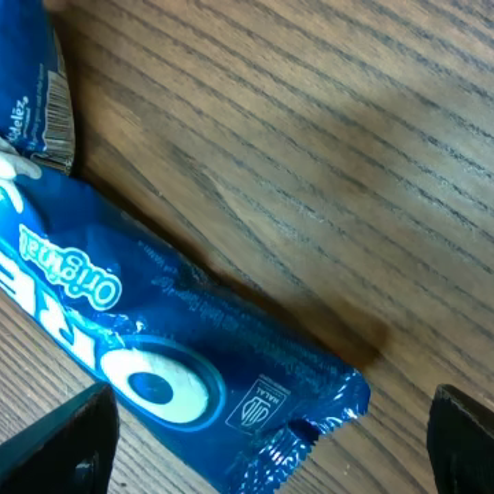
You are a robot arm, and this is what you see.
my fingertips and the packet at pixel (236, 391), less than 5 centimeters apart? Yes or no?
Yes.

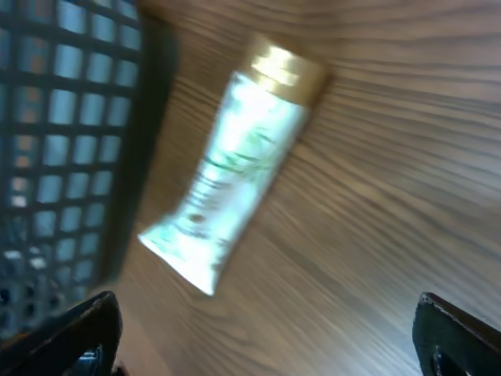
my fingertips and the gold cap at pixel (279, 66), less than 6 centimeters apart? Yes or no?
No.

